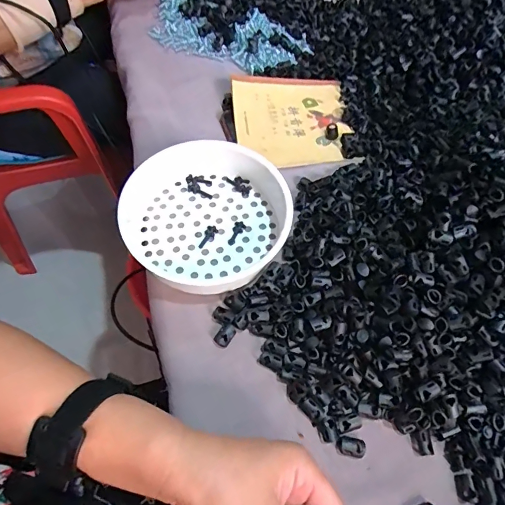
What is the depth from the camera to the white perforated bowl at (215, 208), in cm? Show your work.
Opposite edges: (116, 217), (293, 217)
True span across the line of sight ≈ 18.2 cm
Span in pixels = 293 - 116 = 177 px
Focal length ≈ 400 px
Depth = focal length · true span / span in pixels = 400 · 18.2 / 177 = 41.1 cm
